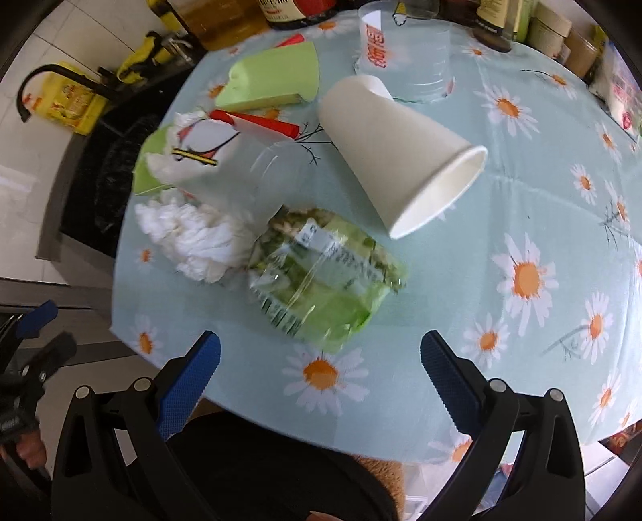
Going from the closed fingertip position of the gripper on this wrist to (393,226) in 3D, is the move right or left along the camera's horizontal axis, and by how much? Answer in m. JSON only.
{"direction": "right", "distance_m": 0.035}

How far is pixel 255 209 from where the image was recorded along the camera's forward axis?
12.8 cm

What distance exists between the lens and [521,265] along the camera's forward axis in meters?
0.127

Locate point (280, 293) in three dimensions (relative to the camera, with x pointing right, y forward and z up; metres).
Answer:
(-0.022, 0.139, -0.016)

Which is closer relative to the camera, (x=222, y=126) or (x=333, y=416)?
(x=222, y=126)

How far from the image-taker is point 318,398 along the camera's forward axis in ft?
0.497

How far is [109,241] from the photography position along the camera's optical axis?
0.322 m

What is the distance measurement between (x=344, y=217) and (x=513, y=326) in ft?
0.462

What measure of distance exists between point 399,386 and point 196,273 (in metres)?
0.161

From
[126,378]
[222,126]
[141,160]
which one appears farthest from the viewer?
[126,378]

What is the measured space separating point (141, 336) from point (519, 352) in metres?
0.332

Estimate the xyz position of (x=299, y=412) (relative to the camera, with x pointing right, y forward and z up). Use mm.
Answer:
(-13, 154, -105)

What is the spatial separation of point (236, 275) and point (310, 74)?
0.620 feet

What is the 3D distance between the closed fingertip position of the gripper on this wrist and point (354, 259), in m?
0.046

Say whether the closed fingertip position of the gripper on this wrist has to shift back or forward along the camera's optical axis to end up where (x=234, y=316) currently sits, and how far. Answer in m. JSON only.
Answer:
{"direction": "forward", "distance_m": 0.044}

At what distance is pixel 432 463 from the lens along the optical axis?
0.124m

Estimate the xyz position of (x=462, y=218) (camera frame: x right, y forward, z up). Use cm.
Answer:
(9.5, 14.1, 3.1)

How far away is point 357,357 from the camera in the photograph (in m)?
0.149

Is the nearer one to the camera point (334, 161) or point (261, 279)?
point (261, 279)

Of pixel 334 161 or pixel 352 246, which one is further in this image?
pixel 334 161

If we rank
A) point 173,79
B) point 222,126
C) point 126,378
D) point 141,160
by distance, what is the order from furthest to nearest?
point 126,378 > point 173,79 > point 141,160 > point 222,126

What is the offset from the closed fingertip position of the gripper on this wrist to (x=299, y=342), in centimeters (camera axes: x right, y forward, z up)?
(-1.4, 3.0, -1.5)

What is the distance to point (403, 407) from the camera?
13.7cm

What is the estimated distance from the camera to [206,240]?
140 mm

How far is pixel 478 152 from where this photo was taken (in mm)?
86

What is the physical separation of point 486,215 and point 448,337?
0.281ft

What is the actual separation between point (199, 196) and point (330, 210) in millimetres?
87
